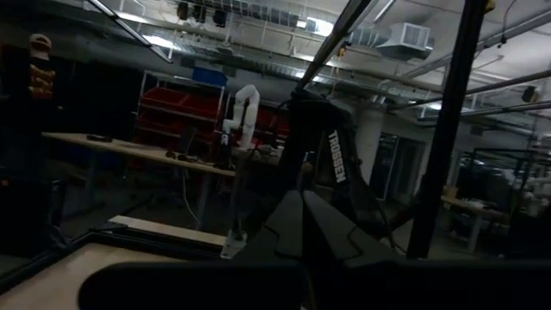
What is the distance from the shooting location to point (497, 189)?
4.269 metres

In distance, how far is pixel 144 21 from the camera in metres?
4.094

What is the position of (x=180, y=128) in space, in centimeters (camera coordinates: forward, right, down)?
(374.9, -130.7, -38.8)

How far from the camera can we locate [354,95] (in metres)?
5.238

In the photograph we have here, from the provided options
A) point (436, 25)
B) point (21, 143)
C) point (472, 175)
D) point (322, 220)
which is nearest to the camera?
point (322, 220)

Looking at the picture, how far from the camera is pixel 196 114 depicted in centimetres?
377.3

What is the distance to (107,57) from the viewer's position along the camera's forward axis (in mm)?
4178

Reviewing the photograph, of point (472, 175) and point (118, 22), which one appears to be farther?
point (472, 175)

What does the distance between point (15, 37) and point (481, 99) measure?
7.174 metres

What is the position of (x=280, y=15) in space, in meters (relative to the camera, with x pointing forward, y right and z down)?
(3.608, 0.037, -1.852)

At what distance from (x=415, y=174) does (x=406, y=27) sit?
267.9cm

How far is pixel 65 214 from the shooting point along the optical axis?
2.621 m

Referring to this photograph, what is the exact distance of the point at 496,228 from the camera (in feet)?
12.812

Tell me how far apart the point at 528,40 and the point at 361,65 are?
2015 mm

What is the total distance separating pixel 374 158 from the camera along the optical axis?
5177 mm

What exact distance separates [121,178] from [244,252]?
13.449 ft

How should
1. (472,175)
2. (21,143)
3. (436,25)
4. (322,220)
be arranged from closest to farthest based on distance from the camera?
(322,220) < (21,143) < (436,25) < (472,175)

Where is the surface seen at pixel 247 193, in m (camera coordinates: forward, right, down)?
(2.846, -0.305, 0.364)

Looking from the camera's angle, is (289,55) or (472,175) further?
(472,175)

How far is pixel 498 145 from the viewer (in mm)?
4631

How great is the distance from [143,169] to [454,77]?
12.039 feet

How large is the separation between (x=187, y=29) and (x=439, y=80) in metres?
4.057

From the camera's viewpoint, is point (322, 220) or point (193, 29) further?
point (193, 29)
